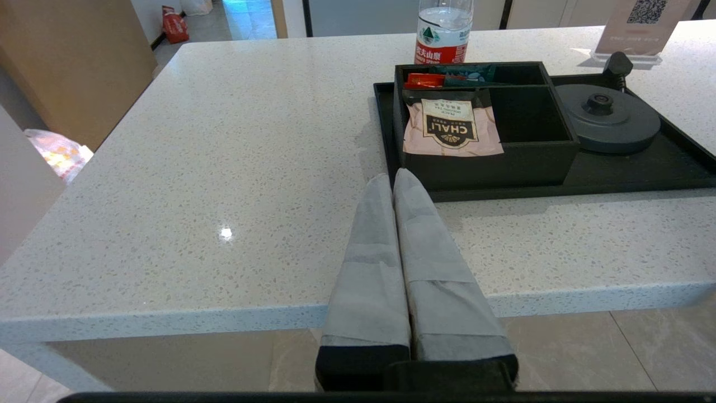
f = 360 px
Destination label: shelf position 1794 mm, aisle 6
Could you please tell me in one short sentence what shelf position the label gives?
The label gives a shelf position of 1794 mm.
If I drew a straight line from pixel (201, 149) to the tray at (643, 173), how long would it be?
50.6 centimeters
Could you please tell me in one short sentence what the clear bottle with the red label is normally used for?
It is normally used for holding a drink, such as water.
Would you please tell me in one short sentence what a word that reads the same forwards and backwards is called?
It is called a palindrome.
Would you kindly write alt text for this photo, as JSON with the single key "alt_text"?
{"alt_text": "A gripper with two grey fingers reaches over a speckled white counter towards a black box holding sachets, with a bottle behind it."}
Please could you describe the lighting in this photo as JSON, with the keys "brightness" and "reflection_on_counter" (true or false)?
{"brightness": "well lit", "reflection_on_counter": true}
